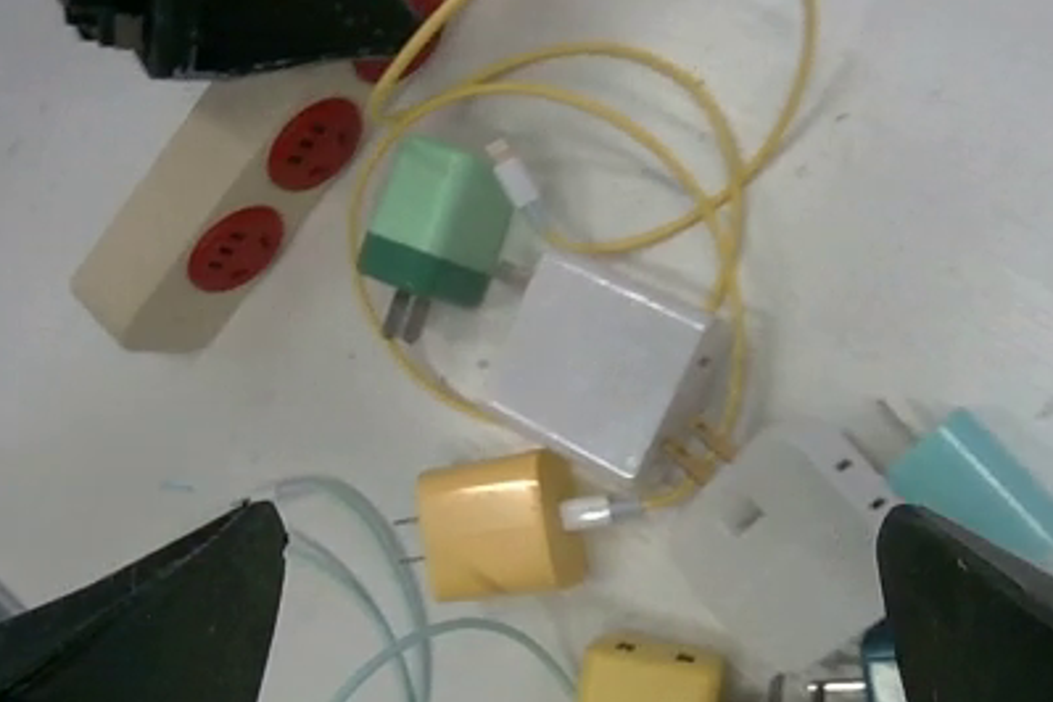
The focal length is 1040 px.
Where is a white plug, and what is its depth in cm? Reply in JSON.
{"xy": [774, 542], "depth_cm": 27.4}
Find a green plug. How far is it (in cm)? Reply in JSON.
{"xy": [442, 217], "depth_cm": 30.2}
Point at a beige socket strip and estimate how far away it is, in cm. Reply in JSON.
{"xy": [265, 141], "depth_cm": 31.8}
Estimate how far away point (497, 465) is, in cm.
30.9
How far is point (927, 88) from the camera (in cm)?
29.3
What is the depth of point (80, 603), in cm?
10.4
